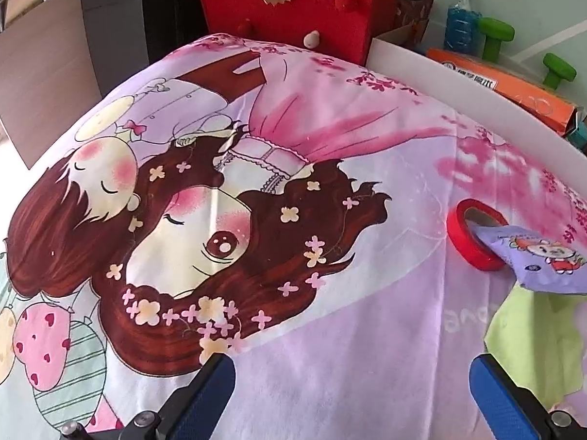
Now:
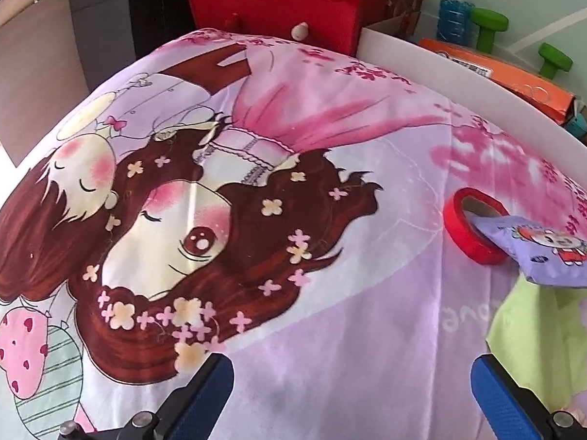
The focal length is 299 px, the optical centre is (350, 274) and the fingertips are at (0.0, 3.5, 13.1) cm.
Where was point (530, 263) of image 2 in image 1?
[524, 272]
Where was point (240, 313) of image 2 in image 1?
[260, 311]
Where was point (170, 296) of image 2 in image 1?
[195, 295]
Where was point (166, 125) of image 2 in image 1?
[186, 131]
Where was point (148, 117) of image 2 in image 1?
[168, 123]
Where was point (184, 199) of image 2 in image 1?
[206, 204]
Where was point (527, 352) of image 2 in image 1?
[522, 353]
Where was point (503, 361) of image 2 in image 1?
[501, 361]
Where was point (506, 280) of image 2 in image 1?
[504, 286]
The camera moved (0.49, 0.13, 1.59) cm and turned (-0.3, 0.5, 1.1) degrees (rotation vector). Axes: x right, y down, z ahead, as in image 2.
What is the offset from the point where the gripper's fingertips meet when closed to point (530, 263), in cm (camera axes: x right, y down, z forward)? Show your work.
In image 1: (524, 272)
Lens distortion: large, but it has little effect on this depth
Without the rotation = (524, 272) rotated by (0.3, -0.5, -1.1) degrees = (520, 267)
Shift in x = 520 − 530 = -10 px
Pixels from centre = 520 − 350 = 170 px
Depth = (focal length × move right − pixels from centre × move ahead) / shift = (299 × 0.49 − 170 × 1.59) / (-10) = (146.51 − 270.3) / (-10) = -123.79 / (-10) = 12.4 cm
Right of the camera ≈ 8.6 cm
Down from the camera ≈ -0.5 cm
From the fingertips = (right, down, depth) − fingertips = (8.6, -0.5, 12.4) − (0.0, 3.5, 13.1) = (8.6, -4.0, -0.7) cm
Is that point where the fingertips would close? no
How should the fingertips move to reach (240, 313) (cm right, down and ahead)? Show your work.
In image 1: (260, 311)
Lens distortion: too large to triangulate
Estimated depth ≈ 13.9 cm
Right of the camera ≈ -5.4 cm
Down from the camera ≈ 1.9 cm
From the fingertips = (right, down, depth) − fingertips = (-5.4, 1.9, 13.9) − (0.0, 3.5, 13.1) = (-5.4, -1.6, 0.8) cm
Is that point where the fingertips would close? no
